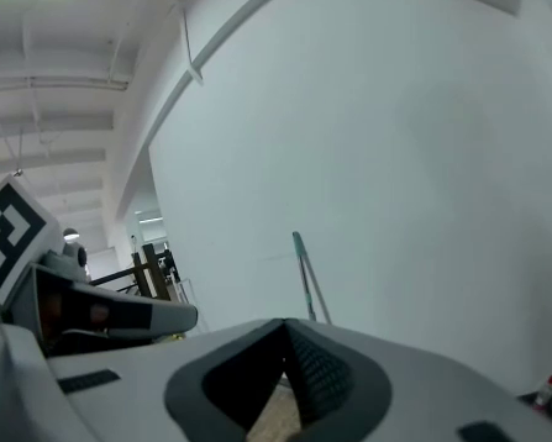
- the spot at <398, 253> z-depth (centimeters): 50.0
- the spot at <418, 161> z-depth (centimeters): 42.7
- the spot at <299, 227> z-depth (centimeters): 71.1
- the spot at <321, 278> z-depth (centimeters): 68.6
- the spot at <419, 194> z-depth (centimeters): 44.0
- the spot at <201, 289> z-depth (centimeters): 132.8
